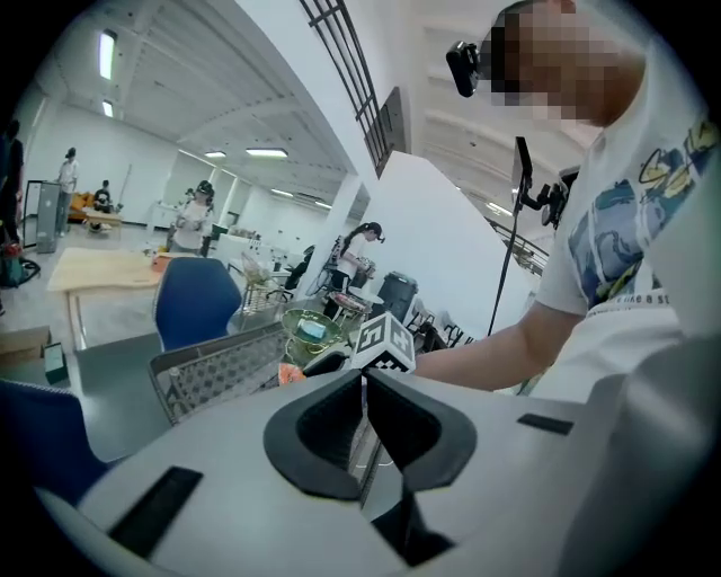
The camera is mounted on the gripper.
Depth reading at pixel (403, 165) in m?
3.19
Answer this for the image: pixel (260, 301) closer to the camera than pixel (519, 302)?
Yep
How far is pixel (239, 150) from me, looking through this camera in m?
3.02
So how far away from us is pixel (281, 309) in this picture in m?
2.41
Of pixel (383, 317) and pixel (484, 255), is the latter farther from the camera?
Yep
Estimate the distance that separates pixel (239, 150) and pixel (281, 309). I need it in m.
4.24
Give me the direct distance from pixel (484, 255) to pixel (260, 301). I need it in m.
4.08
